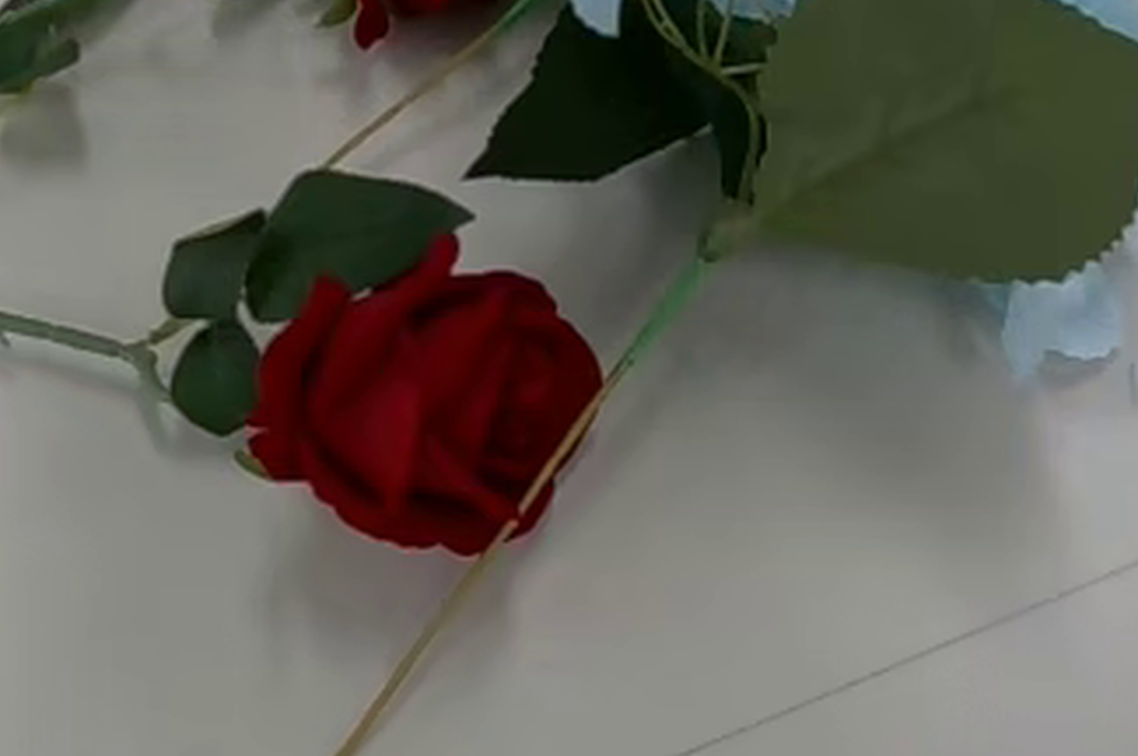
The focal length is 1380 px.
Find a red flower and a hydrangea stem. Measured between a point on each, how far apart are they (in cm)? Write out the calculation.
Red flower: pixel (435, 400), depth ~ 32.0 cm
Hydrangea stem: pixel (698, 271), depth ~ 36.3 cm
Offset in the image plane ~ 7.5 cm
Depth offset = 36.3 - 32.0 = 4.3 cm
Total distance = sqrt(offset in the image plane**2 + depth offset**2) = sqrt(7.5**2 + 4.3**2) = 8.6 cm
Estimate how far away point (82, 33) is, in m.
0.533
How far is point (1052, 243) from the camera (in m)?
0.303
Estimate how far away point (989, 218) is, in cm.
31.3
